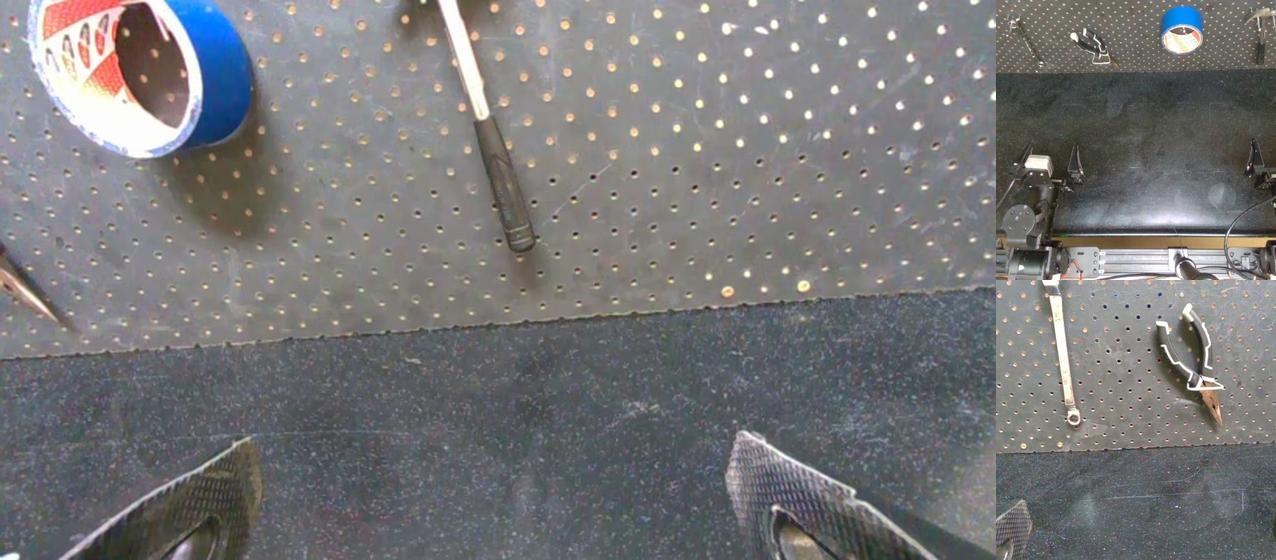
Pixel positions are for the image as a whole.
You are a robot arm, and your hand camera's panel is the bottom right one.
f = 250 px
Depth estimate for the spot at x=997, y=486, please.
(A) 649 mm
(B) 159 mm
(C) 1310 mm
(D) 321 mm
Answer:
D
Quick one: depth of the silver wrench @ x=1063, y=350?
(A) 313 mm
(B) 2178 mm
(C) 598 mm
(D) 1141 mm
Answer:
A
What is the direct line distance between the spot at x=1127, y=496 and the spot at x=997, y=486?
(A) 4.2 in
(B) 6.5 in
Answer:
B
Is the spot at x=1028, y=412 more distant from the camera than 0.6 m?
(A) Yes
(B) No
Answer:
B
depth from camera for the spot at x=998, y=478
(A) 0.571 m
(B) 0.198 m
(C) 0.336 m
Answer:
C
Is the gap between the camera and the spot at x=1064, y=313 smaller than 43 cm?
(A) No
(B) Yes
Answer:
B
